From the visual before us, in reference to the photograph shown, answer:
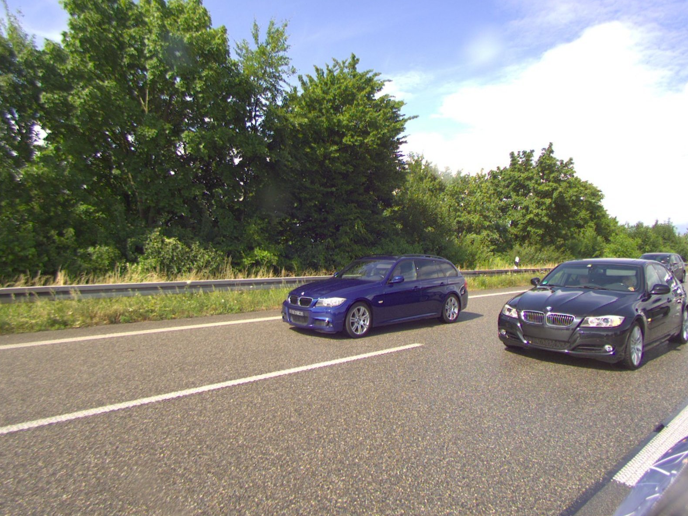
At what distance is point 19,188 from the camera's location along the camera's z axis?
11036 mm

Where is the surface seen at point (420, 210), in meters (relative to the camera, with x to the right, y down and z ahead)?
(4.37, -2.58, 25.12)

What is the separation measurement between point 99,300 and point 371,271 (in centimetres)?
599

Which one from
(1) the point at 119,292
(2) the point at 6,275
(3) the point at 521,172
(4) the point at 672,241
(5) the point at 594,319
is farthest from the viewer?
(4) the point at 672,241

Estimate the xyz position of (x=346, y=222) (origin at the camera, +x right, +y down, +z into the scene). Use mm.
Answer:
(68, -1429, 18244)

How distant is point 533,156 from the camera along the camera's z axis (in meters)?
34.0

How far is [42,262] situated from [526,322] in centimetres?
1181

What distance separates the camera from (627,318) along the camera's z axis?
19.1 ft

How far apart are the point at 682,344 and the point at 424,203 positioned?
56.3ft

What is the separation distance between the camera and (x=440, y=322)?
9.36 meters

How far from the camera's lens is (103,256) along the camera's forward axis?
1152 cm

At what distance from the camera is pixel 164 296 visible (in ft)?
32.5

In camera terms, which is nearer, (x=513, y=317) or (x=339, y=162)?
(x=513, y=317)

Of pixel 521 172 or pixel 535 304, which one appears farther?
pixel 521 172

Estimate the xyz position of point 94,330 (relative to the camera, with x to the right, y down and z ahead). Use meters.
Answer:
(-4.64, 1.30, 7.80)

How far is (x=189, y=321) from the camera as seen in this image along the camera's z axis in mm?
9136

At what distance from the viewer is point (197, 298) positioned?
34.1ft

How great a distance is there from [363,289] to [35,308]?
640 cm

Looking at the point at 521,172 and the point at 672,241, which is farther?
the point at 672,241

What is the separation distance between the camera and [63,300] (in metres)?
8.64

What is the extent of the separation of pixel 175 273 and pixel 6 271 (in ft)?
13.9

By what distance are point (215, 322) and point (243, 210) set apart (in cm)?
827

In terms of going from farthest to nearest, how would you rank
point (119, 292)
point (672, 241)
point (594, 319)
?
point (672, 241) > point (119, 292) > point (594, 319)
